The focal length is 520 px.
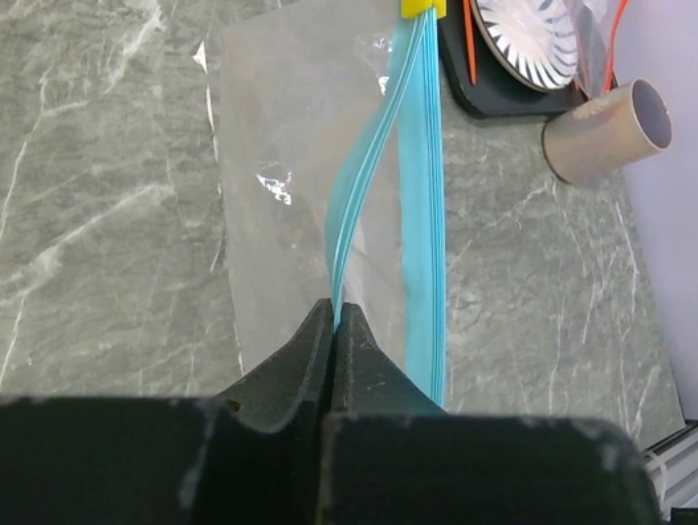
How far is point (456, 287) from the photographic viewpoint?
0.495 metres

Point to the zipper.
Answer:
[404,170]

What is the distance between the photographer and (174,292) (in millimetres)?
351

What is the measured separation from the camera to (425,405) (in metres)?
0.079

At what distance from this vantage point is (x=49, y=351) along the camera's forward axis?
1.002 ft

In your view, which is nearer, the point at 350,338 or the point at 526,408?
the point at 350,338

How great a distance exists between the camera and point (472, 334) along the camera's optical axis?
0.494 m

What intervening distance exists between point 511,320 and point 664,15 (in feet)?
1.713

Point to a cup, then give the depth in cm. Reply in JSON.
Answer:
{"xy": [611, 130], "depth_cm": 55.1}

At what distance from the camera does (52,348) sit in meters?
0.307

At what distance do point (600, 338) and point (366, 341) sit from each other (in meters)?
0.585

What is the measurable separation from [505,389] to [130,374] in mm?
344

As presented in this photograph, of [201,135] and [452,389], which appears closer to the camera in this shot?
[201,135]

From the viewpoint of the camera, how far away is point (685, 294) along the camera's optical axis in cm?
71.2

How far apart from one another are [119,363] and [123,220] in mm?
92

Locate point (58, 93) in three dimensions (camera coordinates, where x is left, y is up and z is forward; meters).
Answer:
(0.188, 0.110, 0.336)

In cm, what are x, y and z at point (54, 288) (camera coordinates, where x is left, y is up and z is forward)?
(17.6, -1.5, 31.4)

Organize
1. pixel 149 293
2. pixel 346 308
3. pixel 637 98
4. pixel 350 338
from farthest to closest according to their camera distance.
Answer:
1. pixel 637 98
2. pixel 149 293
3. pixel 346 308
4. pixel 350 338

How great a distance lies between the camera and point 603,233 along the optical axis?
2.170ft
